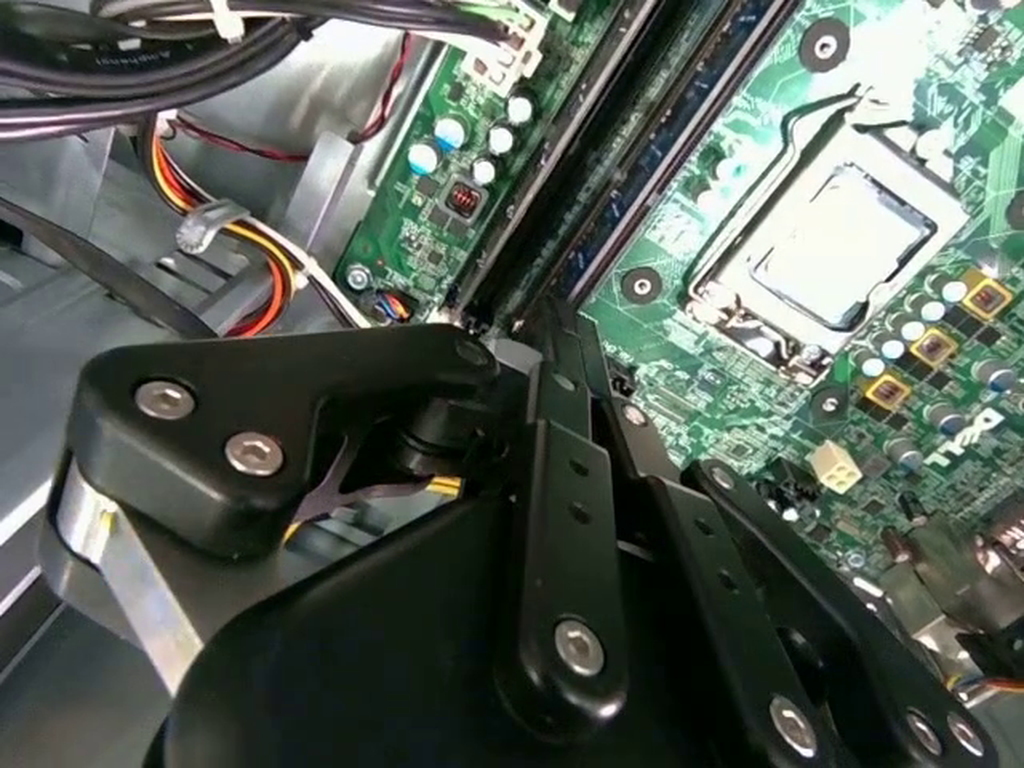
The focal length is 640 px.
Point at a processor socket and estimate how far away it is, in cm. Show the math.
Pixel: (848, 215)
Edge pixels: (752, 190), (901, 287)
Span in the image = sqrt((901 - 752)^2 + (287 - 190)^2) = 178 px
Actual span ≈ 5.2 cm
Depth = focal length * actual span / span in the image = 640 * 5.2 / 178 = 18.7 cm
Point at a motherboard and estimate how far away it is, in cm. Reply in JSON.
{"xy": [808, 312], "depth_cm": 18.6}
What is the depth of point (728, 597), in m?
0.082
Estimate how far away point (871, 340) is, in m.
0.191
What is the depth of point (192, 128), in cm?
18.7
